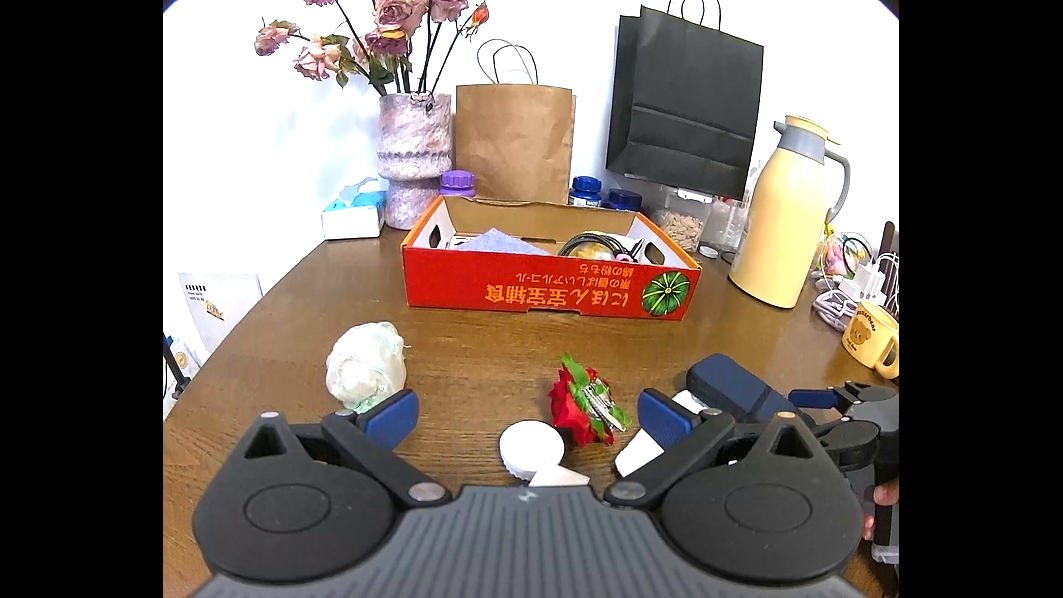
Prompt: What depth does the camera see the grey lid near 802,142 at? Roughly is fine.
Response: 35 cm

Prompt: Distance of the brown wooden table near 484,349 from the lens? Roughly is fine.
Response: 31 cm

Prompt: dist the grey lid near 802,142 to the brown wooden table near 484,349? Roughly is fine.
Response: 54 cm

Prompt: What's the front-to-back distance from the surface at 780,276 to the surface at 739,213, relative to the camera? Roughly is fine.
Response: 22 cm

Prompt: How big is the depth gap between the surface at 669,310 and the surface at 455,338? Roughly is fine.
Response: 6 cm

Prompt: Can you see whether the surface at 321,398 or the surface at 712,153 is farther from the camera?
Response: the surface at 712,153

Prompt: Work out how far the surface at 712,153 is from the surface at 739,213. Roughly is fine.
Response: 22 cm

